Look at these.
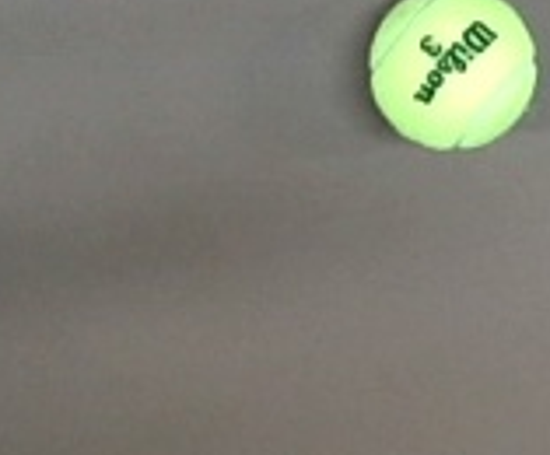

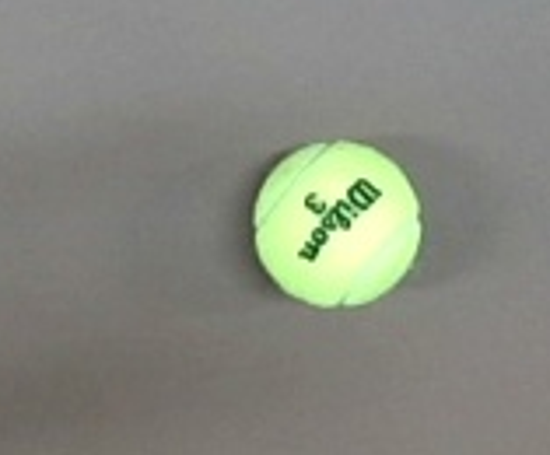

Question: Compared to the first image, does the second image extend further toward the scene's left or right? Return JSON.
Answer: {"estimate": "right"}

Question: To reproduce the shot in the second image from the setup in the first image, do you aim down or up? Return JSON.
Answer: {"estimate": "up"}

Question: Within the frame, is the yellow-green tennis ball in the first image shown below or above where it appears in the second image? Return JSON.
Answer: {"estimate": "above"}

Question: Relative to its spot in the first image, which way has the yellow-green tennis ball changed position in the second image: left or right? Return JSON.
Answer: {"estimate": "left"}

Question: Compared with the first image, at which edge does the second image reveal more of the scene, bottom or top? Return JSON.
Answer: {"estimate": "top"}

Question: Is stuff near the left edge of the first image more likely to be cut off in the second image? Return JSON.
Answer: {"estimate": "yes"}

